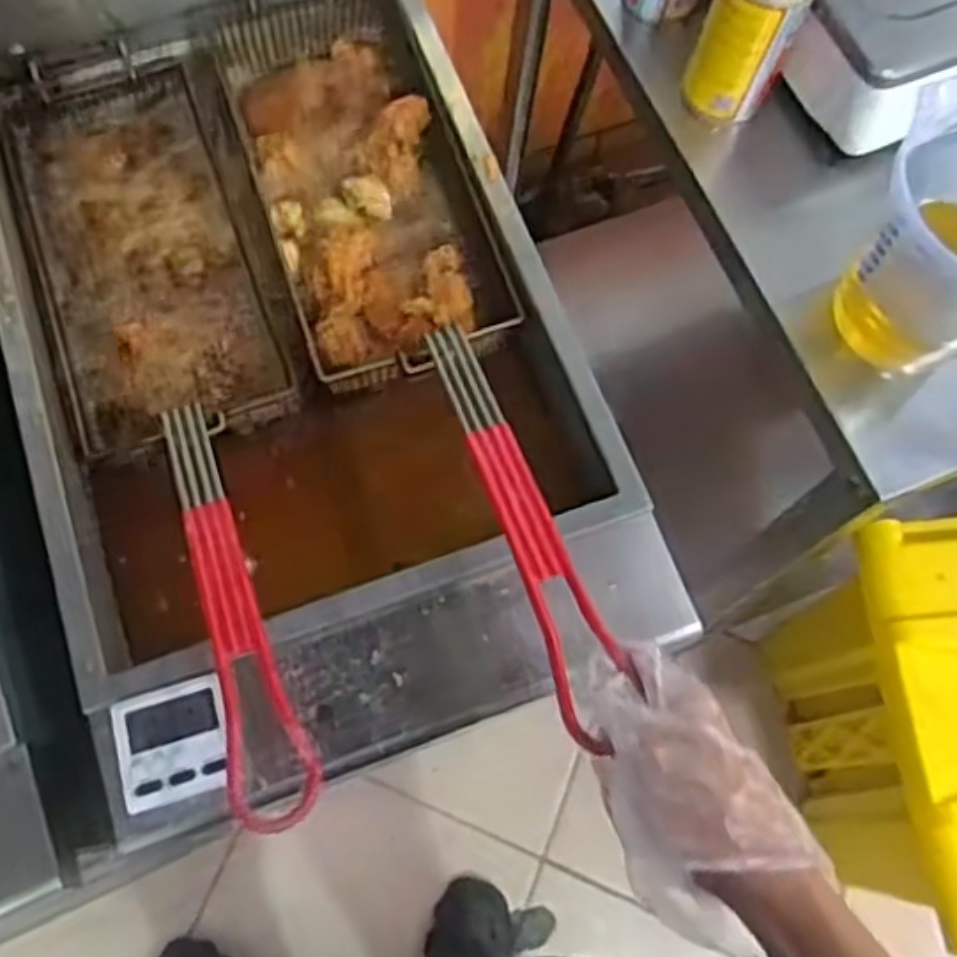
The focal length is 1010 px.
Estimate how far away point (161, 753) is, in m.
0.612
